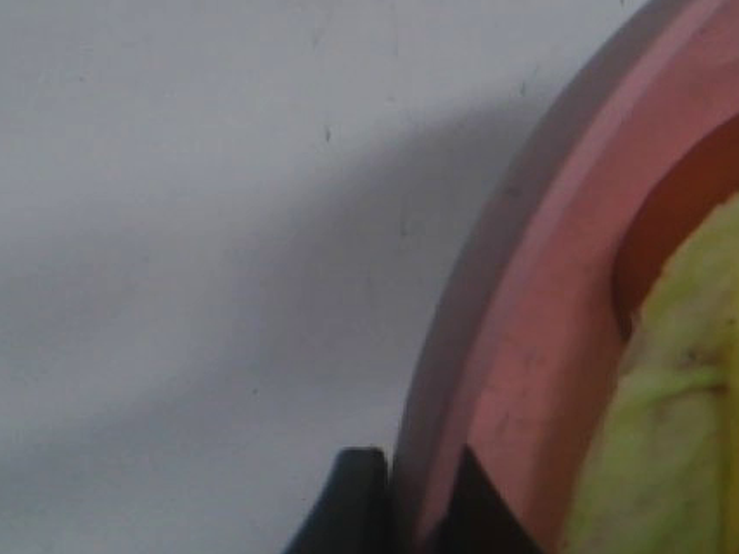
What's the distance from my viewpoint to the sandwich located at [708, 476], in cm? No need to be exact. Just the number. 12
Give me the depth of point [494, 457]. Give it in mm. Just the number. 123
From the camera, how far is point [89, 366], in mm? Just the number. 254
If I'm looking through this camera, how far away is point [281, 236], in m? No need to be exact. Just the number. 0.28
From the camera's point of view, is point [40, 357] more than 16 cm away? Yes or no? yes
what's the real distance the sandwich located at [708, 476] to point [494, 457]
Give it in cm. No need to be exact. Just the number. 3
